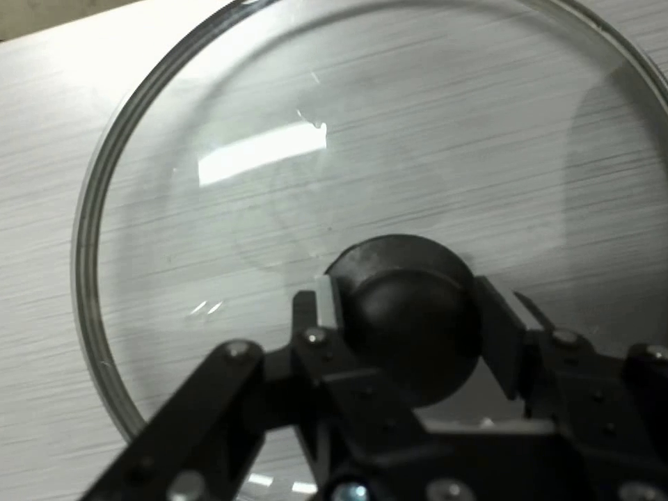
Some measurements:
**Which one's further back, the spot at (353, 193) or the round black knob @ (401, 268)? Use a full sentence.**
Between the spot at (353, 193) and the round black knob @ (401, 268), the object deeper in the scene is the spot at (353, 193).

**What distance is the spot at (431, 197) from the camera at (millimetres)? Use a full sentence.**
The spot at (431, 197) lies at roughly 218 millimetres from the camera.

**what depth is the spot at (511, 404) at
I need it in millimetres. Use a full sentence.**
The estimated depth of the spot at (511, 404) from the camera is 232 millimetres.

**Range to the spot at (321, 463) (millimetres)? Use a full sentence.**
In this image, the depth of the spot at (321, 463) is roughly 110 millimetres.

